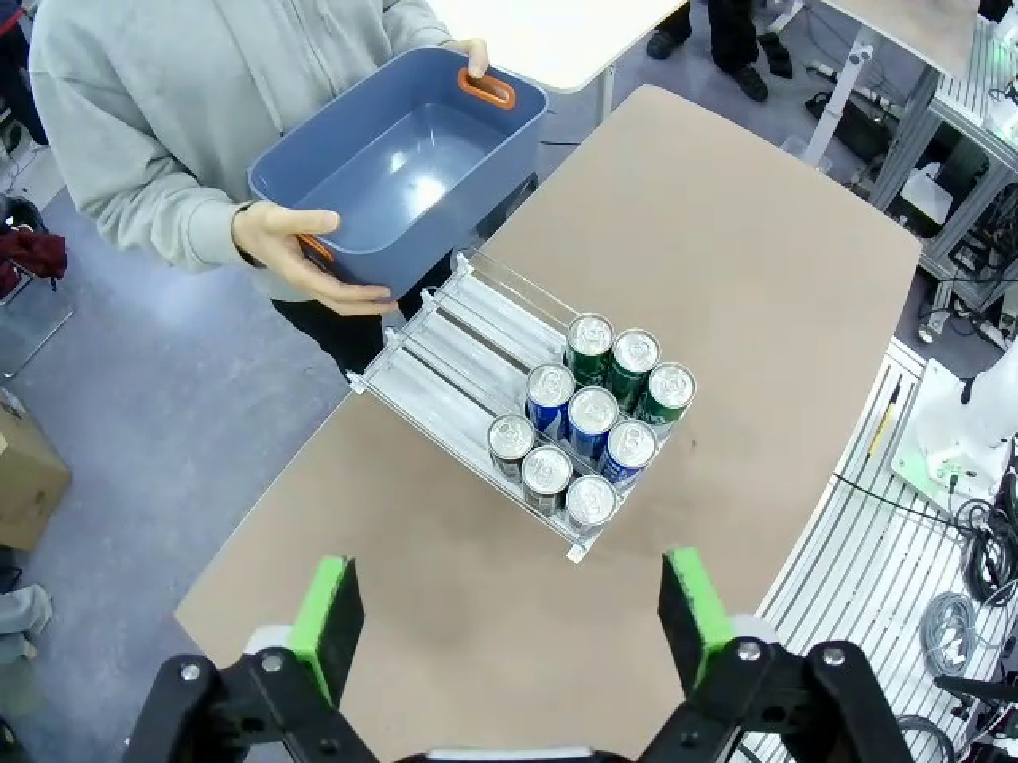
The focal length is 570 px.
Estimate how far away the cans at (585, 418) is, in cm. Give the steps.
Real span: about 4.7 cm
Opposite edges: (568, 410), (609, 431)
Span in the image = sqrt((609 - 568)^2 + (431 - 410)^2) = 46 px
Depth = focal length * real span / span in the image = 570 * 4.7 / 46 = 58.2 cm
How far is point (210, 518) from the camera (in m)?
1.58
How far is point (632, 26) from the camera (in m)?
1.04
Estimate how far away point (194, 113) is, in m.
0.48
